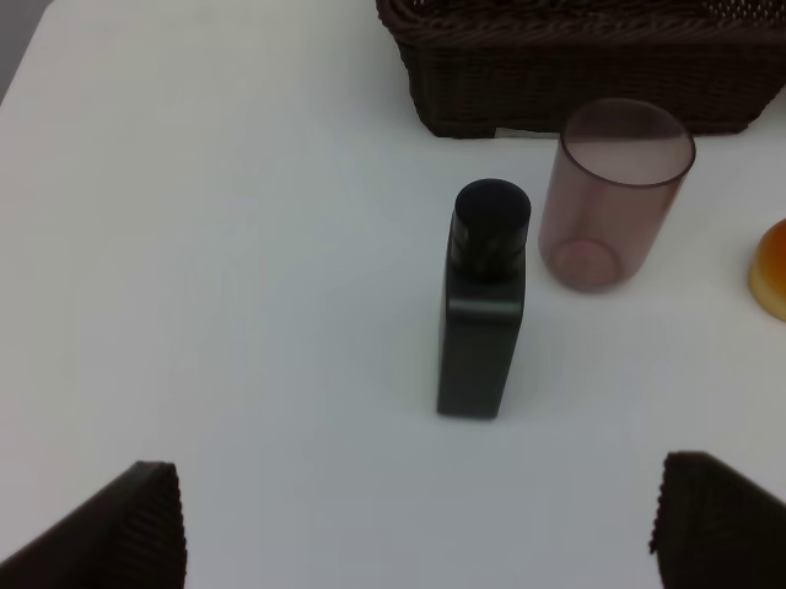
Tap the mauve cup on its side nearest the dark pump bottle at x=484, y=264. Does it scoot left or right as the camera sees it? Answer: right
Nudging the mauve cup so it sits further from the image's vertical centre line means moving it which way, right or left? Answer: right
